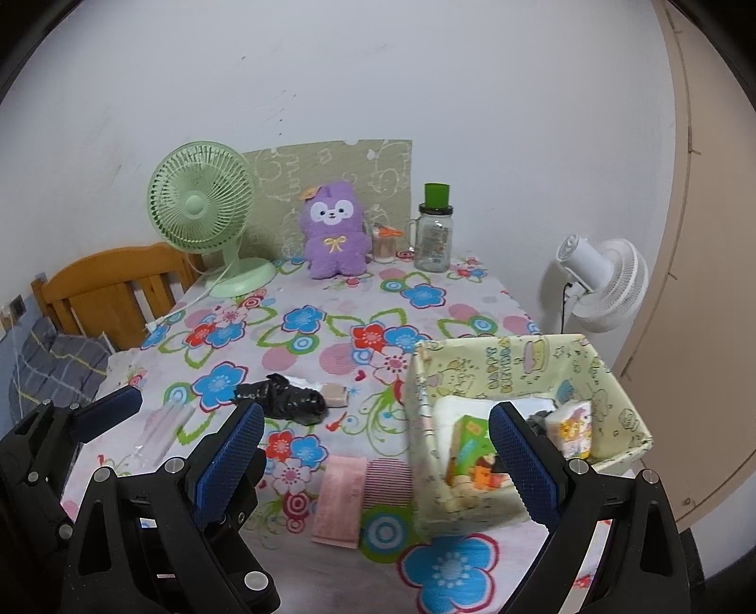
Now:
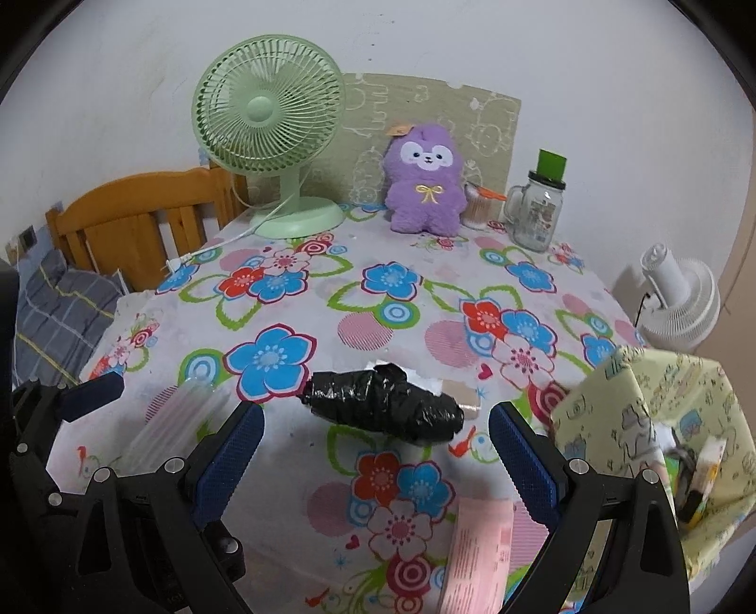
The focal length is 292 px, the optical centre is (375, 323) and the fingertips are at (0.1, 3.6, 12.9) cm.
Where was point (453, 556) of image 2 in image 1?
[321, 492]
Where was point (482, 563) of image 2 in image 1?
[339, 497]
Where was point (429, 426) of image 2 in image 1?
[295, 407]
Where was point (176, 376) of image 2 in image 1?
[161, 401]
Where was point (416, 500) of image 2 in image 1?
[302, 458]
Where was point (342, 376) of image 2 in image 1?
[252, 385]
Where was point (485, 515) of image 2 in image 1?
[344, 466]
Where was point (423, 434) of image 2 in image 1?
[294, 412]
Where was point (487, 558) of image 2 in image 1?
[343, 493]
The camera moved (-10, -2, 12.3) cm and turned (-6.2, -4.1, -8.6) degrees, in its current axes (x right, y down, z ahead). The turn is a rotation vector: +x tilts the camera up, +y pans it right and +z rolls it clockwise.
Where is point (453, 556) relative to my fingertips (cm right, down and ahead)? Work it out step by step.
Match in image 1: (321, 492)
Lens distortion: too large to triangulate
Estimated depth ≈ 12.8 cm
Right of the camera ≈ 4.6 cm
Down from the camera ≈ 13.9 cm
Offset = (right, down, depth) − fingertips = (4.6, 13.9, 12.8) − (0.1, 3.6, 12.9) = (4.5, 10.3, -0.1) cm
Between the fingers? no
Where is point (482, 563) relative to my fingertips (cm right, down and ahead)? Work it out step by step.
Match in image 1: (339, 497)
Lens distortion: too large to triangulate
Estimated depth ≈ 12.3 cm
Right of the camera ≈ 6.5 cm
Down from the camera ≈ 14.6 cm
Offset = (right, down, depth) − fingertips = (6.5, 14.6, 12.3) − (0.1, 3.6, 12.9) = (6.4, 11.0, -0.6) cm
Between the fingers? no
